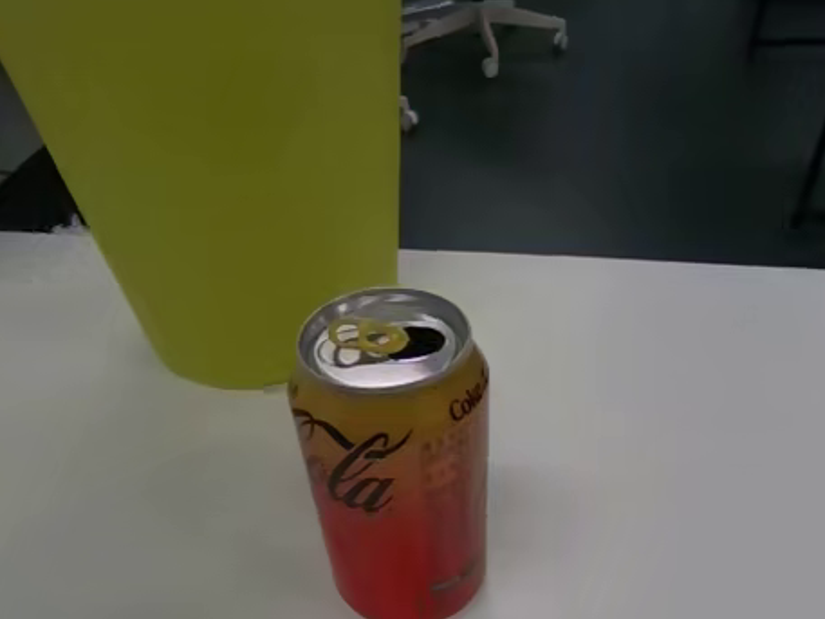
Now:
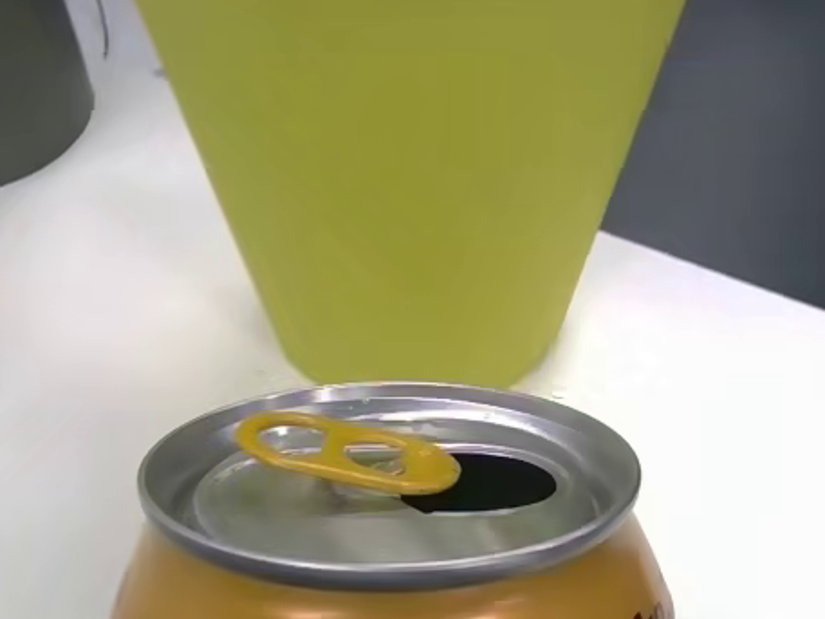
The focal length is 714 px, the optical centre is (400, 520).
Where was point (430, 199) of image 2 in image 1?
[265, 167]
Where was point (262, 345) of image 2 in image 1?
[159, 377]
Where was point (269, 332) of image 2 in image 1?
[163, 368]
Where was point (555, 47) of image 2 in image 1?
[320, 31]
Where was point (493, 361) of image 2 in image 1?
hidden
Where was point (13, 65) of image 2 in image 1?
out of view
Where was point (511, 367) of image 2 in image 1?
hidden
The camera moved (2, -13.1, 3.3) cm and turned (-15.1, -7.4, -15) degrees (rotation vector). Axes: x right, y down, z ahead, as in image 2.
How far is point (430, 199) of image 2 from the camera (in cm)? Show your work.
Match in image 1: (265, 167)
Lens distortion: small
Corrected for the turn = (265, 167) rotated by (15.1, 7.4, 15) degrees = (482, -120)
Parallax in y = -120 - 199 = -319 px
Pixels from centre = -120 - 520 = -640 px
Depth = (focal length × move down - pixels from centre × move ahead) / parallax = (714 × (-13.1) - (-640) × 3.3) / (-319) = (-9353.4 - (-2112)) / (-319) = -7241.4 / (-319) = 22.7 cm
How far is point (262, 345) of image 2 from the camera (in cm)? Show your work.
Match in image 1: (159, 377)
Lens distortion: small
Corrected for the turn = (159, 377) rotated by (15.1, 7.4, 15) degrees = (312, 123)
Parallax in y = 123 - 345 = -222 px
Pixels from centre = 123 - 520 = -397 px
Depth = (focal length × move down - pixels from centre × move ahead) / parallax = (714 × (-13.1) - (-397) × 3.3) / (-222) = (-9353.4 - (-1310.1)) / (-222) = -8043.3 / (-222) = 36.2 cm
